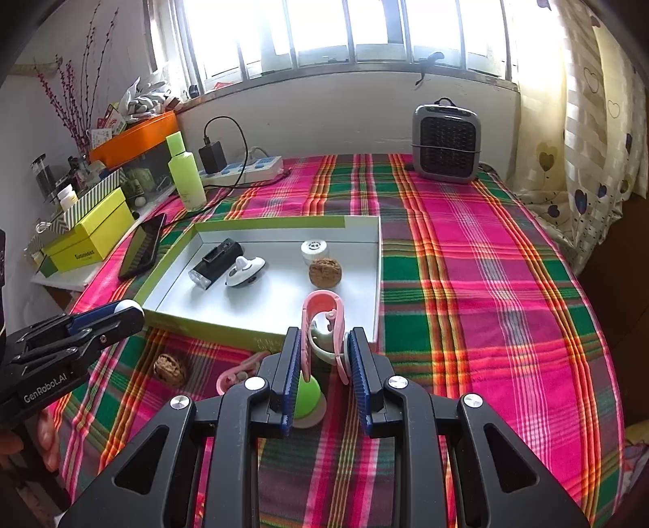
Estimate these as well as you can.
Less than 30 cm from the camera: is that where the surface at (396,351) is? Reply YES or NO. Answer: YES.
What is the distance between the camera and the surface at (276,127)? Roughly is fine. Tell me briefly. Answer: That's 56 cm.
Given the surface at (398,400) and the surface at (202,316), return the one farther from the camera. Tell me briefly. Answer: The surface at (202,316), it's more distant.
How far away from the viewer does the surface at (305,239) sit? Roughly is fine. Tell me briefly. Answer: Somewhere near 29 cm.
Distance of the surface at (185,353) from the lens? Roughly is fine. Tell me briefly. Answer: 20 cm or so.
